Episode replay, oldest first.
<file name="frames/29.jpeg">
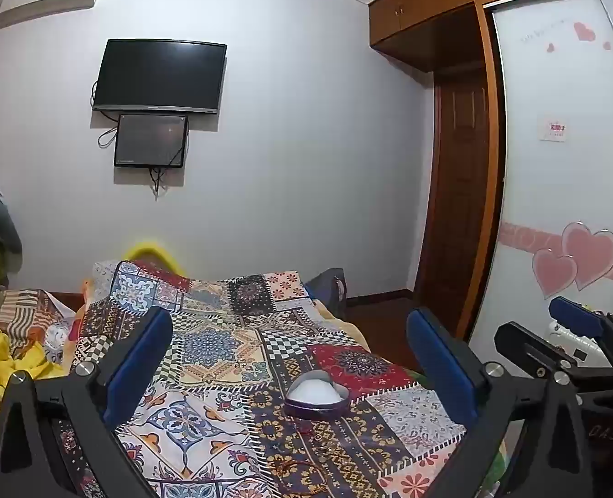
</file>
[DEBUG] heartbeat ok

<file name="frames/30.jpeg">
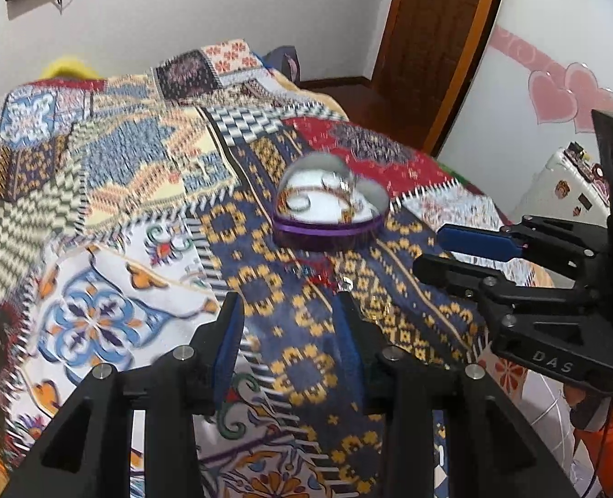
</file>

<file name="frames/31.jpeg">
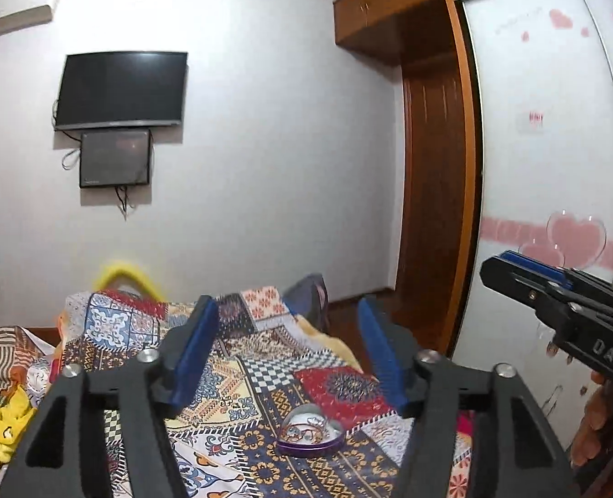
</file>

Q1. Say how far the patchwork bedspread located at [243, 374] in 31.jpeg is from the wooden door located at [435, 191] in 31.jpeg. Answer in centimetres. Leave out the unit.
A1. 189.5

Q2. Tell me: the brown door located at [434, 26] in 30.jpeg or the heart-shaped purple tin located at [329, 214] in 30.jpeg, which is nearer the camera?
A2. heart-shaped purple tin

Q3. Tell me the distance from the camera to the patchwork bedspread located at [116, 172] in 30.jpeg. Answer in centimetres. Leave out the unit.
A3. 25.1

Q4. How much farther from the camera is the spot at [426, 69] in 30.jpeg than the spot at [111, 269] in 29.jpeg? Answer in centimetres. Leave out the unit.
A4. 76.7

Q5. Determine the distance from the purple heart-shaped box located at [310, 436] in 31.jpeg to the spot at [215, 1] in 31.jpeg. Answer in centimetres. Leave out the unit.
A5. 208.4

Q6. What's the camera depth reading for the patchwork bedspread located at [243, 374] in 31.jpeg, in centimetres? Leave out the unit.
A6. 51.9

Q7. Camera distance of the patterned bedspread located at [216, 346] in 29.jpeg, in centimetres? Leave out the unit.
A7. 53.0

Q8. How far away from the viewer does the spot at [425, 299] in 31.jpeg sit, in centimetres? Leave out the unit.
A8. 207.8

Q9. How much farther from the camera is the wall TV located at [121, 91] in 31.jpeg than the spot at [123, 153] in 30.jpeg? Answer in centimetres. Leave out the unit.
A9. 76.1

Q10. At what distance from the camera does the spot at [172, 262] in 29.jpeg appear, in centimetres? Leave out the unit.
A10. 149.4

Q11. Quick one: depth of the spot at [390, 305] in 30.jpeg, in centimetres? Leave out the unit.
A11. 20.7

